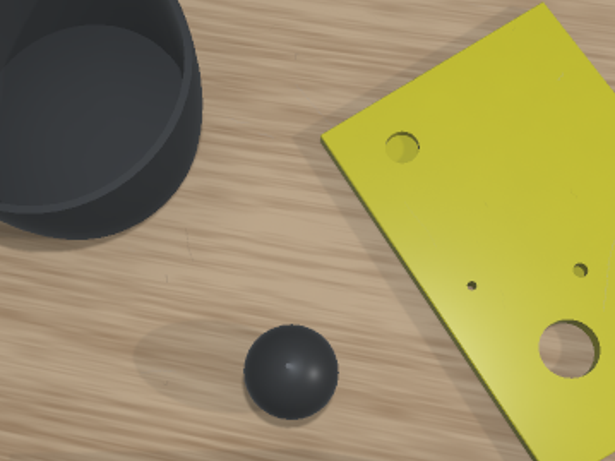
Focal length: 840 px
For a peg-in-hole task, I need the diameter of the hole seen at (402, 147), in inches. 0.6
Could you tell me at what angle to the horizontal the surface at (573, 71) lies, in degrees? 0
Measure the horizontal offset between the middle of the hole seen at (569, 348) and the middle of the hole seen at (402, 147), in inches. 4.5
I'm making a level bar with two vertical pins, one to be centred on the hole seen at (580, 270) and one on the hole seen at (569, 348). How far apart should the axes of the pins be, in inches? 1.4
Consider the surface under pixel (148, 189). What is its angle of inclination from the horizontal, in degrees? 86
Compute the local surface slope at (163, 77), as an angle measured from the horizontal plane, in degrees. 0
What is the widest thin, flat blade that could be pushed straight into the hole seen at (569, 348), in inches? 1.0
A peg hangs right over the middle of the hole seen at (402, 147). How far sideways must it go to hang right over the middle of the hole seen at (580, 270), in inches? 3.7
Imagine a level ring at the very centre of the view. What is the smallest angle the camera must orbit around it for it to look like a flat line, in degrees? 73
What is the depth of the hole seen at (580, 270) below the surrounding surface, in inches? 0.2
